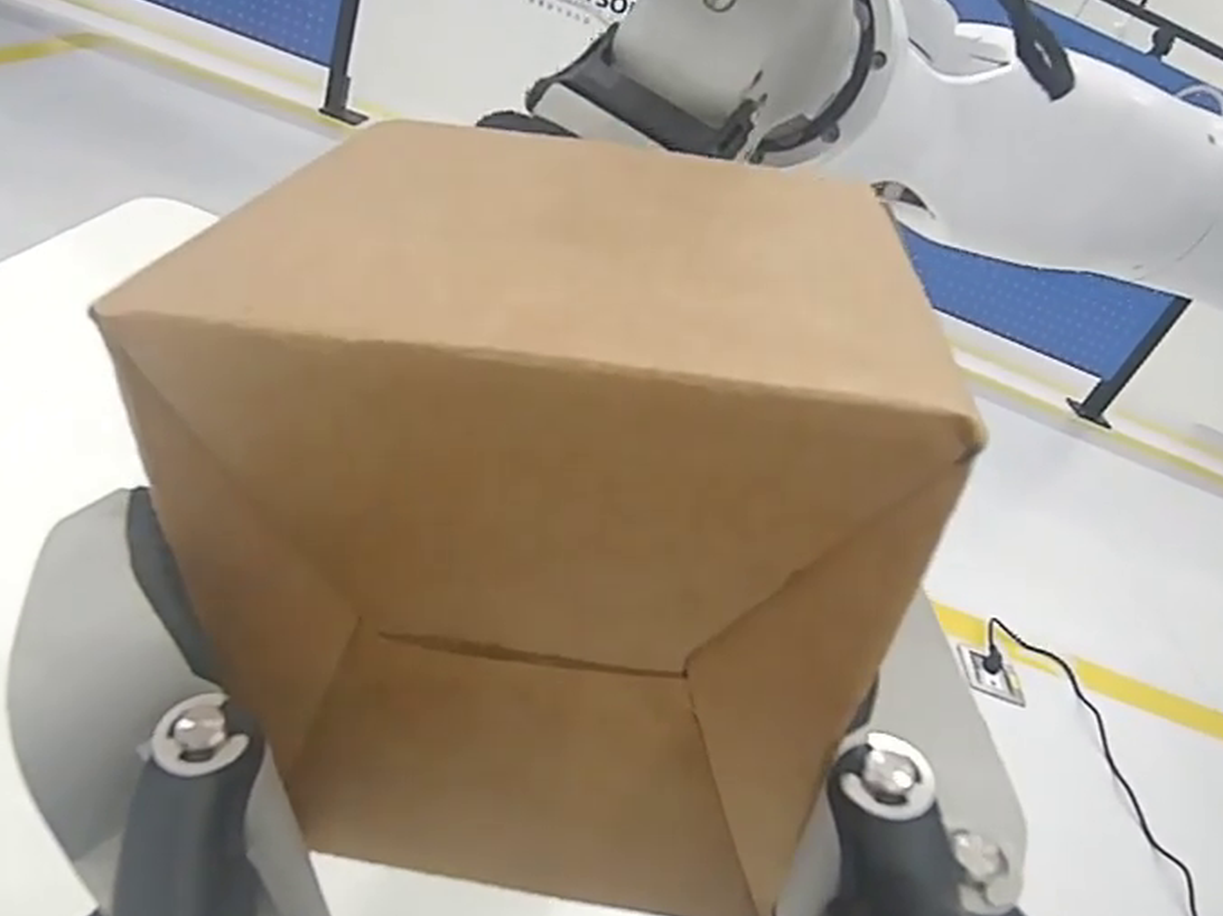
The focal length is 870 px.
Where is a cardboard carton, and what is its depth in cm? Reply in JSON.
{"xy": [557, 472], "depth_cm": 8.6}
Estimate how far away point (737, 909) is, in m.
0.119
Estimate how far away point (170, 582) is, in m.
0.099
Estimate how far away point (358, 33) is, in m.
2.764
